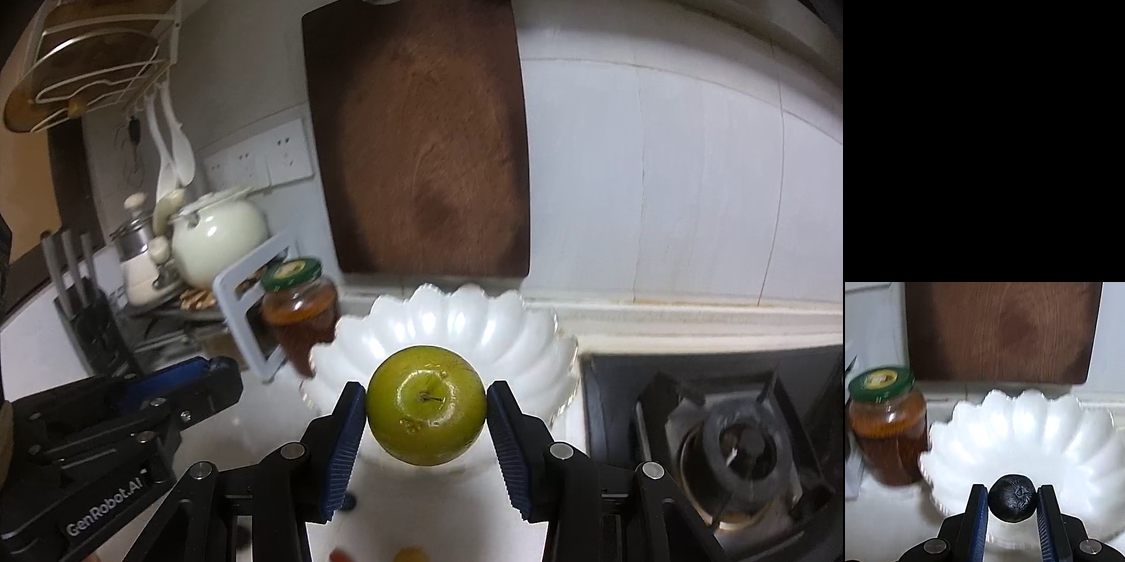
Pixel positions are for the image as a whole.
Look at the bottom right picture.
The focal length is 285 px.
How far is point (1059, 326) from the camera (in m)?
0.376
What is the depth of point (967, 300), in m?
0.349
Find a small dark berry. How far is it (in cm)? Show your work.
Position in the image: (1012, 498)
Edge pixels: (1012, 474), (1012, 523)
Size in the image = 523 - 474 = 49 px
Actual size: about 2.2 cm
Depth = focal length * actual size / size in the image = 285 * 2.2 / 49 = 12.8 cm
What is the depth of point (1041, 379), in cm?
41.9
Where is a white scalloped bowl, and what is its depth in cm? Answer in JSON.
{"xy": [1061, 430], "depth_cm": 44.5}
